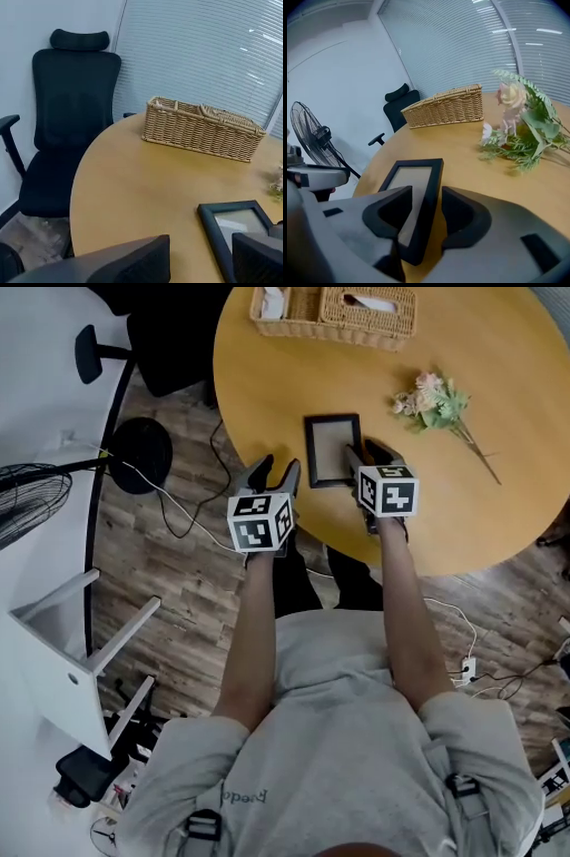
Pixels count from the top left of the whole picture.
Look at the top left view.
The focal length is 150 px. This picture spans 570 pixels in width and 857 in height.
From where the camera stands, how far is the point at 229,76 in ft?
2.237

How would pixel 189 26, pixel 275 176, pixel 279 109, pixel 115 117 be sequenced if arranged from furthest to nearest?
1. pixel 115 117
2. pixel 189 26
3. pixel 279 109
4. pixel 275 176

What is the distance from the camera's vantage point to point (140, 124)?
17.72 inches

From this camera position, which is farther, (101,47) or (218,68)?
(101,47)

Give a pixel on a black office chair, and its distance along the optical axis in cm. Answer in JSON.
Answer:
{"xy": [73, 124], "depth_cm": 87.7}

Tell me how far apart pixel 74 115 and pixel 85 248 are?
833 millimetres

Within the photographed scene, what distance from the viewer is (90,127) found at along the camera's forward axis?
0.907 metres

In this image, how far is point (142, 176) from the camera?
25.0cm

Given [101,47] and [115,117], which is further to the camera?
[115,117]

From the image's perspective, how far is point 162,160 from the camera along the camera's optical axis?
0.298 meters

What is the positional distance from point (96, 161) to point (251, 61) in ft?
2.754

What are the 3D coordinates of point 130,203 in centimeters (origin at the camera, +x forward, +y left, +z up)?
(19.9, 1.8, -8.2)

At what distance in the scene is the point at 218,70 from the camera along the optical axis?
70.2 centimetres

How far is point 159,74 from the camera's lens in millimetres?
874

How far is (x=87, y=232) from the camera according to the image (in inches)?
6.17

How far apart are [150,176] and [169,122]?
0.446 feet

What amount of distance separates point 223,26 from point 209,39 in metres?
0.098

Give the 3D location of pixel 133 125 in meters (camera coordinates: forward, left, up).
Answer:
(0.438, 0.023, 0.044)
